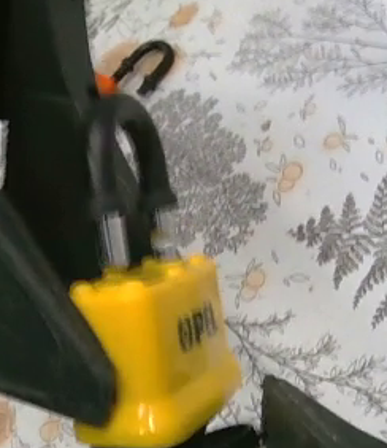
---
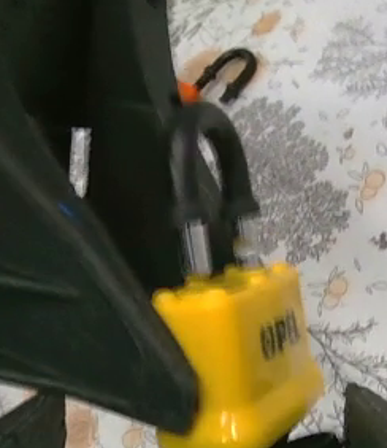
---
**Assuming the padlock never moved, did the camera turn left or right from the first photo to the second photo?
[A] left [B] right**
A

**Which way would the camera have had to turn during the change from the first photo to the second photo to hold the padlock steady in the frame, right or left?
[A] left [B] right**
B

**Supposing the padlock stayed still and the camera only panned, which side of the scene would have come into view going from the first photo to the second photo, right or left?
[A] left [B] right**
A

